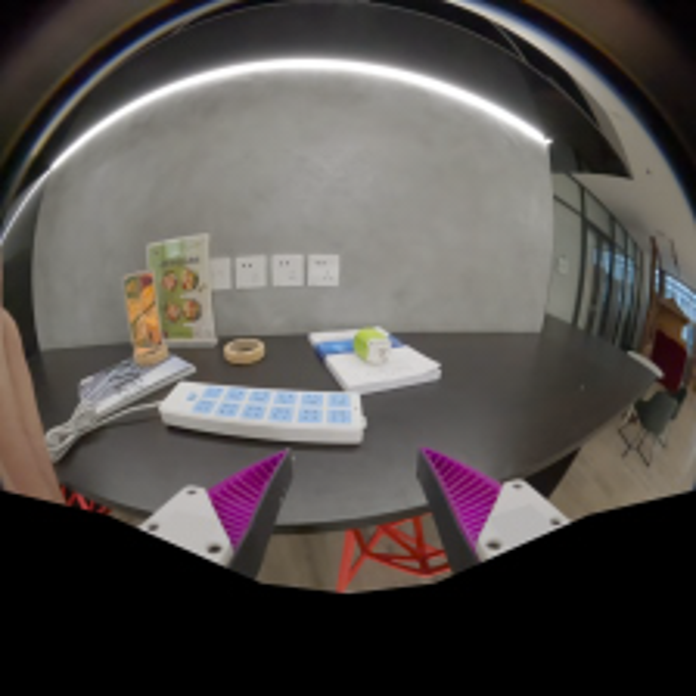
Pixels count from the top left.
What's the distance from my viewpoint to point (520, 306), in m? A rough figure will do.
roughly 0.92 meters
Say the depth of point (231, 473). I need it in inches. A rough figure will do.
roughly 12 inches
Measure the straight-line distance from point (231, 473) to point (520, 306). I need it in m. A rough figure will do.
roughly 1.09 meters
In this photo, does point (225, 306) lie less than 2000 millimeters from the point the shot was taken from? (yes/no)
yes
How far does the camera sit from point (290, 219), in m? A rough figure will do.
roughly 0.67 meters
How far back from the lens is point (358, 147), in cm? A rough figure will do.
roughly 63 centimeters
